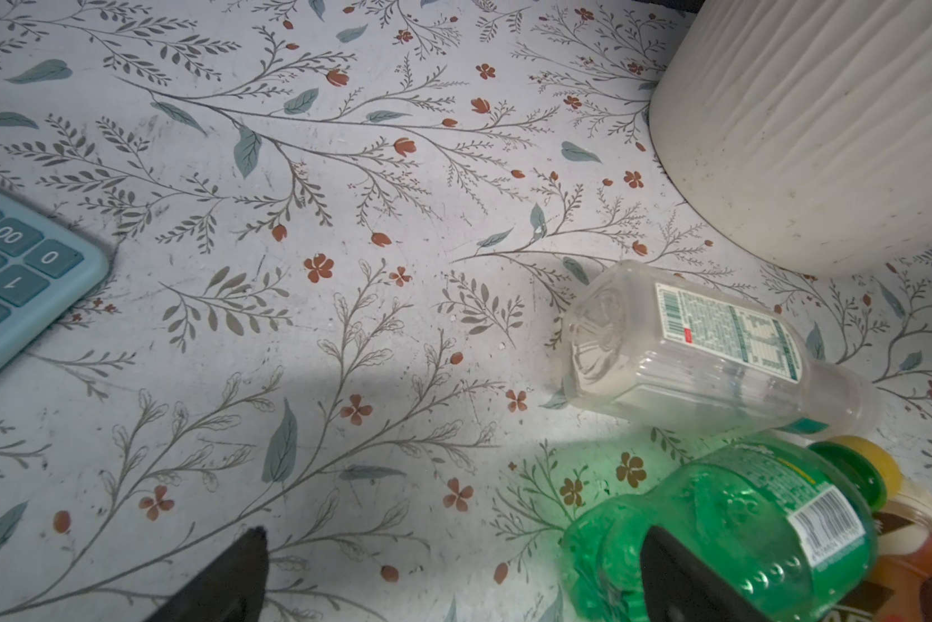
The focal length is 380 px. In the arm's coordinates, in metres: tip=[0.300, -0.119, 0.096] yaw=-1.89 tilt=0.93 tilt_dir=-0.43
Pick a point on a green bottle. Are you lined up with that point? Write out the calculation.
Green bottle: pixel (770, 506)
Where the gripper would land, going straight down: (419, 545)
Error right in the picture: about 0.124 m
Error up in the picture: about 0.013 m
Picture right, in the arm's axes = (cos(yaw), sin(yaw)) = (cos(-1.89), sin(-1.89)) = (-0.314, -0.949)
Picture up, in the arm's axes = (-sin(yaw), cos(yaw)) = (0.949, -0.314)
Move = error right * picture right + error up * picture up = 0.124 * (-0.314, -0.949) + 0.013 * (0.949, -0.314) = (-0.027, -0.122) m
New position = tip + move = (0.300, -0.119) + (-0.027, -0.122) = (0.273, -0.241) m
Distance to move = sqrt((-0.027)^2 + (-0.122)^2) = 0.125 m
Lined up (within 0.02 m)? 0.125 >= 0.02, so no
